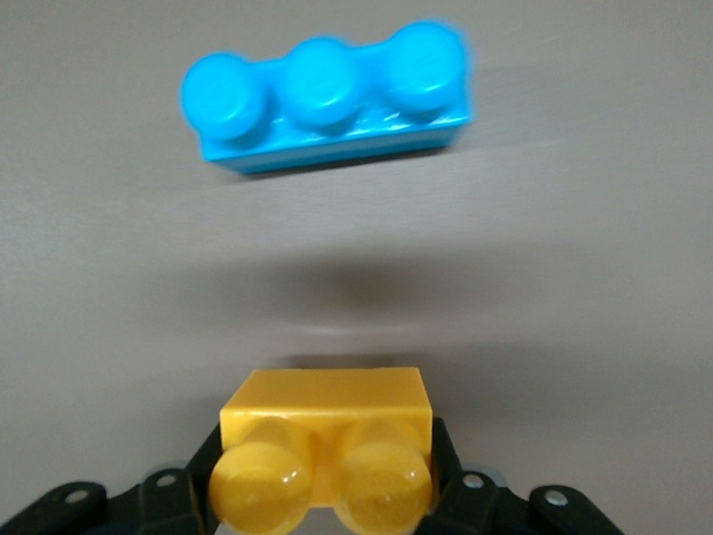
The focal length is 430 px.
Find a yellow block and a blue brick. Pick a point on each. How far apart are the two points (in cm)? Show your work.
Yellow block: pixel (338, 439), depth ≈ 12.8 cm
Blue brick: pixel (332, 100), depth ≈ 13.3 cm
Gap in the image plane ≈ 10.3 cm
Depth gap = 13.3 - 12.8 = 0.5 cm
Distance = √(gap in the image plane² + depth gap²) = √(10.3² + 0.5²) = 10.3 cm
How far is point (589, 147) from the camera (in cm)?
18.0
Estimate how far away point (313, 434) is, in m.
0.129
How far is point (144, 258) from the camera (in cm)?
19.2
